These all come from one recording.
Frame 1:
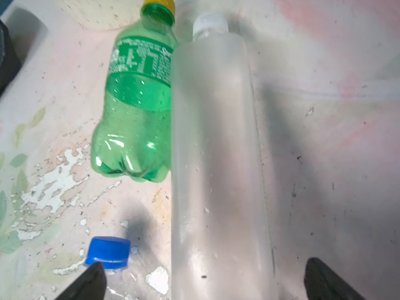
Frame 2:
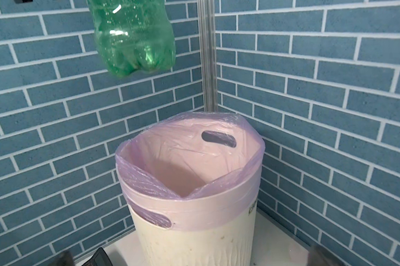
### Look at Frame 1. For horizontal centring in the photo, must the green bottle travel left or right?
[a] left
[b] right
[b]

